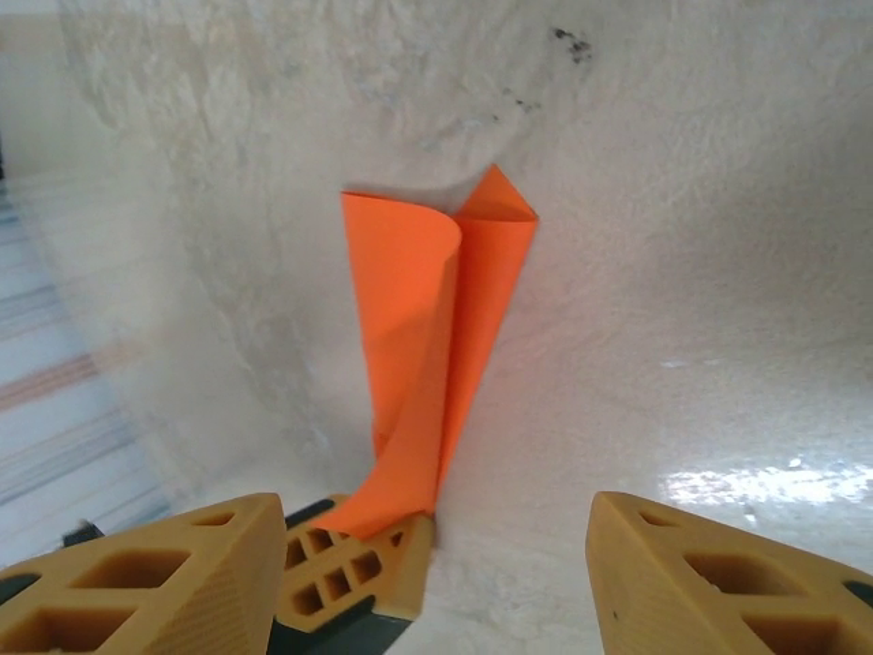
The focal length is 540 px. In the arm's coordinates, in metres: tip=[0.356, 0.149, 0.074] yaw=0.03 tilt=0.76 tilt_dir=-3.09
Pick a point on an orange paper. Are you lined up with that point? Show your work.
Orange paper: pixel (434, 276)
Going straight down, the gripper lands at: (613, 375)
Offset right in the picture ≈ -0.060 m
Offset up in the picture ≈ 0.010 m
Picture right, in the arm's axes = (cos(yaw), sin(yaw)) = (cos(0.03), sin(0.03)) = (1.000, 0.030)
Picture up, in the arm's axes = (-sin(yaw), cos(yaw)) = (-0.030, 1.000)
Move = offset right · picture right + offset up · picture up = -0.060 · (1.000, 0.030) + 0.010 · (-0.030, 1.000) = (-0.060, 0.008) m
New position = tip + move = (0.356, 0.149) + (-0.060, 0.008) = (0.296, 0.157) m
Distance to move = √((-0.060)² + 0.008²) = 0.061 m
Lined up (within 0.02 m)? 0.061 ≥ 0.02, so no
